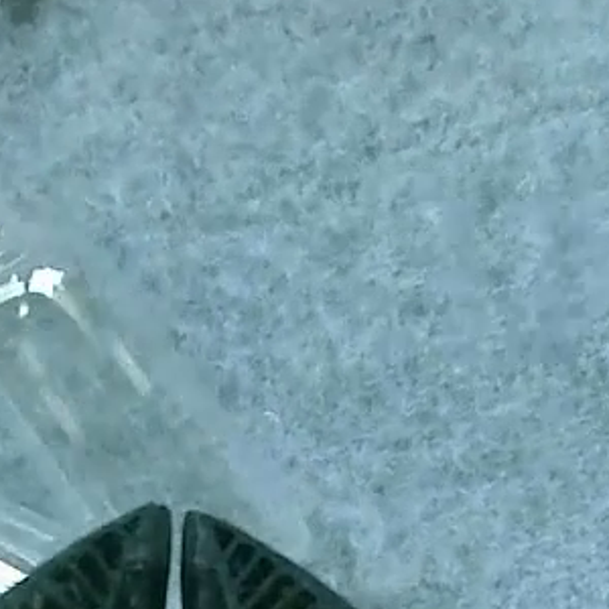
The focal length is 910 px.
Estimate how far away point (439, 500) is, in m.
0.23
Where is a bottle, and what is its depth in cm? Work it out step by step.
Location: (59, 352)
Opposite edges: (33, 448), (166, 341)
Apparent span = sqrt((166 - 33)^2 + (448 - 341)^2) = 171 px
Real span: about 4.2 cm
Depth = focal length * real span / apparent span = 910 * 4.2 / 171 = 22.4 cm
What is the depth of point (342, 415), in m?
0.23
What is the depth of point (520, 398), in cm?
22.6
